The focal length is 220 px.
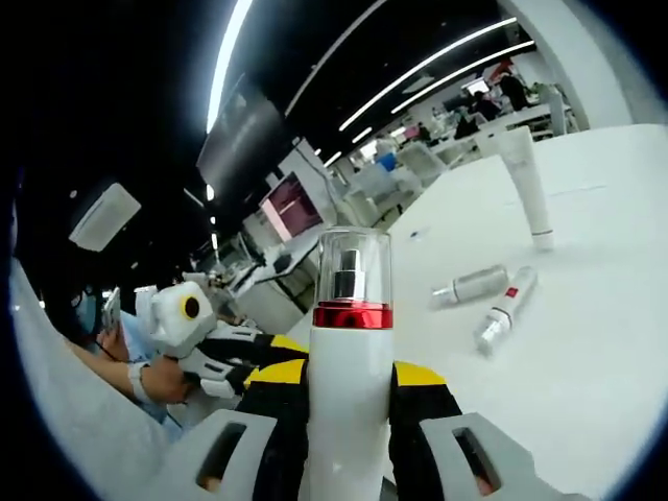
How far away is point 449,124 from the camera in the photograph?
152.69 inches

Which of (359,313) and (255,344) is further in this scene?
(255,344)

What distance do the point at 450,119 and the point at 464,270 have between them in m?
5.149

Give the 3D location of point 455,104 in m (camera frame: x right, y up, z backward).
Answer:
(2.406, 3.505, -3.568)

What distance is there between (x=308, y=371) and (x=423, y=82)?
18.958ft

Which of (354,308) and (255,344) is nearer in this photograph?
(354,308)

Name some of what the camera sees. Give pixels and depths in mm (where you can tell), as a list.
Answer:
- silver bottle (472,284): 272 mm
- clear cap (352,266)
- upright tube (527,188): 211 mm
- small tube (503,311): 197 mm
- white pump bottle (351,418): 76 mm

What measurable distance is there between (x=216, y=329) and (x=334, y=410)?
0.204m

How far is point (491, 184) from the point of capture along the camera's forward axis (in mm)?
560

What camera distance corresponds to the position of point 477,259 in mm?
344

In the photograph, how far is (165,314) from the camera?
15.2 centimetres

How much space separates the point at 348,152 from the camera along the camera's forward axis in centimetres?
504.6

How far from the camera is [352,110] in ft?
13.919

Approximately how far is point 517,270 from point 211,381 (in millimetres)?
401

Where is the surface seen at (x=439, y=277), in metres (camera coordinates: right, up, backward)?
(0.168, -0.028, -0.378)

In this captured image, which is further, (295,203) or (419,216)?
(295,203)

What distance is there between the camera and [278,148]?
61.7 centimetres

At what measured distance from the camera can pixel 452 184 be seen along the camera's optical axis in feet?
2.631
